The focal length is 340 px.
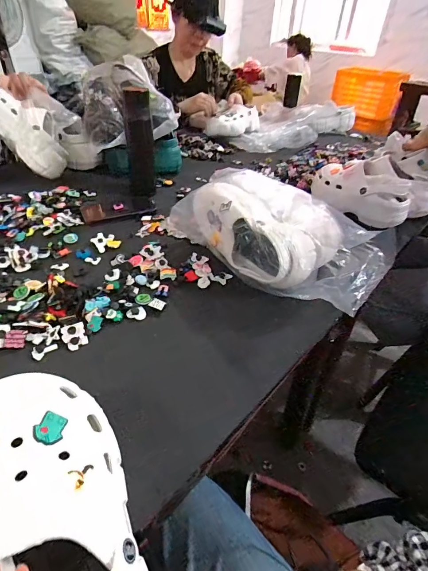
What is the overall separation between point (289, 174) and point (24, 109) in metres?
0.69

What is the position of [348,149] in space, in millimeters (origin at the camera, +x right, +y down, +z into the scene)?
(469, -476, 1181)

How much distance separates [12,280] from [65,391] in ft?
1.08

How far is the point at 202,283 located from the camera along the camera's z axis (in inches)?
22.50

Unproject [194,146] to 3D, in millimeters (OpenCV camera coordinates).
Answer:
(-65, -471, 1142)

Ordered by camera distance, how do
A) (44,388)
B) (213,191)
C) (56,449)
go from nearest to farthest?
(56,449) → (44,388) → (213,191)

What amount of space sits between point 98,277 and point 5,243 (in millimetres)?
221

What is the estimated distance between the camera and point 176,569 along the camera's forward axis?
18.89 inches

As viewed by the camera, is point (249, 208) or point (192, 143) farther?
point (192, 143)

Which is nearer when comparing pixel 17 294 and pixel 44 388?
pixel 44 388

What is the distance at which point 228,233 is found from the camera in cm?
57.0

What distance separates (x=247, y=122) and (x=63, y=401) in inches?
47.78

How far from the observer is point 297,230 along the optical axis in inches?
20.65

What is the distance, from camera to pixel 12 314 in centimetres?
47.8

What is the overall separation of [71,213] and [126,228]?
0.14 metres

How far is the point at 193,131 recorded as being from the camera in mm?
1248

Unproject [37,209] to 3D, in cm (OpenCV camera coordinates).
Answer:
(-38.0, -16.5, 72.7)

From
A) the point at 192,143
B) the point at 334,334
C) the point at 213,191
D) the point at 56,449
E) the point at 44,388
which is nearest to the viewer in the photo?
the point at 56,449

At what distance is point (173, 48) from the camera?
1306 mm

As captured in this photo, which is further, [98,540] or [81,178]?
[81,178]

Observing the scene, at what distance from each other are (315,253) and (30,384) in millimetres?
440

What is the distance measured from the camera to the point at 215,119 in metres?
1.21

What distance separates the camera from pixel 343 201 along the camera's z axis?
0.80 metres
